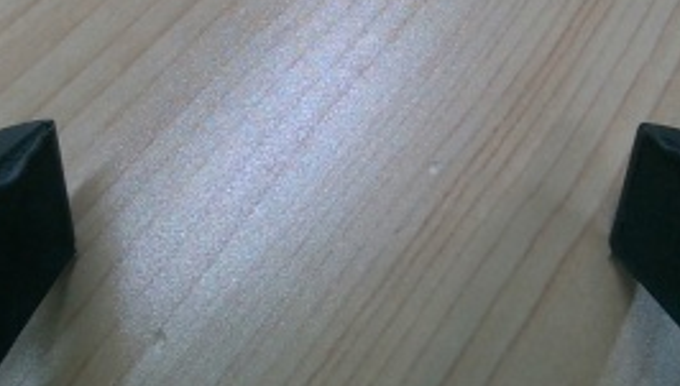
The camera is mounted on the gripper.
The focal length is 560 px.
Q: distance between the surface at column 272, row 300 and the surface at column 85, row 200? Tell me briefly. That's roughly 3.8 centimeters.
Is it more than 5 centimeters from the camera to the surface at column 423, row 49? yes
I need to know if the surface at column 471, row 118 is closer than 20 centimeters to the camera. yes
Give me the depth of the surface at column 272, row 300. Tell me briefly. The surface at column 272, row 300 sits about 9.4 centimeters away.
